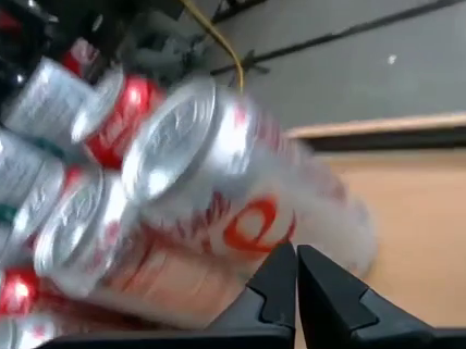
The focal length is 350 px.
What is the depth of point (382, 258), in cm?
34.8
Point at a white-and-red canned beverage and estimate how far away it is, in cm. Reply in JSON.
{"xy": [106, 260], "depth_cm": 15.7}
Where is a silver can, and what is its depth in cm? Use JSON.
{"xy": [40, 112], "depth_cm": 24.4}
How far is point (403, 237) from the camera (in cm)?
34.4
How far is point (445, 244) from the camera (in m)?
0.317
